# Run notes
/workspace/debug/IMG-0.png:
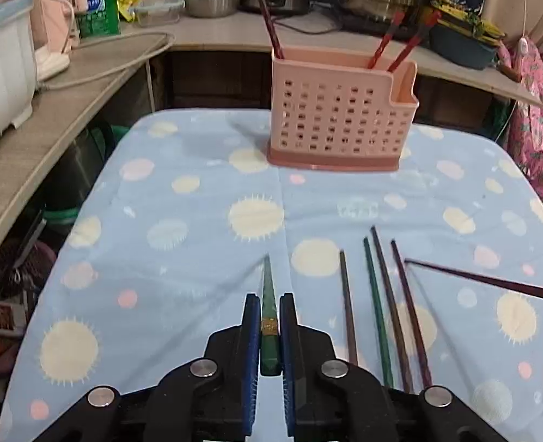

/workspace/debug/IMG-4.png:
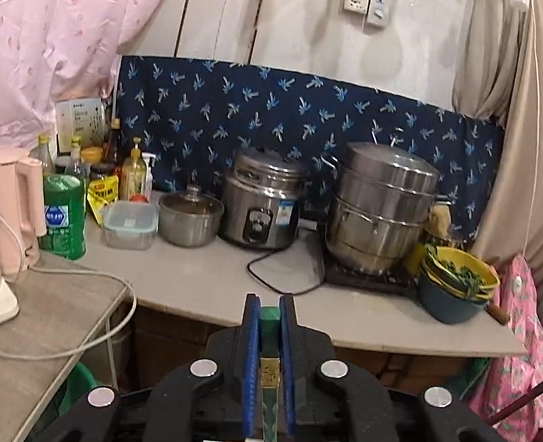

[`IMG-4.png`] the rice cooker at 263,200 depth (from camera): 36 inches
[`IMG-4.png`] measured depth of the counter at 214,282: 31 inches
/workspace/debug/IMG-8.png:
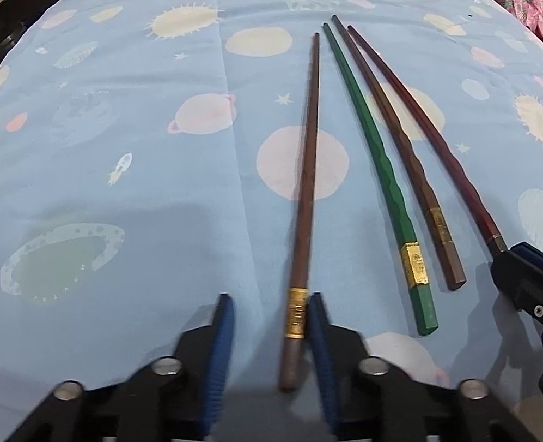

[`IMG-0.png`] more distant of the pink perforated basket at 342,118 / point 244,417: the pink perforated basket at 342,118
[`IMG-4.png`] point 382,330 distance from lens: 29 inches
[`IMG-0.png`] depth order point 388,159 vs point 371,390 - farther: point 388,159
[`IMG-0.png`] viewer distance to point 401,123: 16 inches
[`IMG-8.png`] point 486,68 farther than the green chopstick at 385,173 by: 3 inches
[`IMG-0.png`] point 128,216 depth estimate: 14 inches
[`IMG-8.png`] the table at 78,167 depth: 6 inches
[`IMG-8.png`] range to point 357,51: 9 inches
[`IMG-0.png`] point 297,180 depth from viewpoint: 17 inches
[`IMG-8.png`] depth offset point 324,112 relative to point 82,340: 3 inches
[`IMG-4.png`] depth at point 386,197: 31 inches
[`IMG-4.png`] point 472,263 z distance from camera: 34 inches
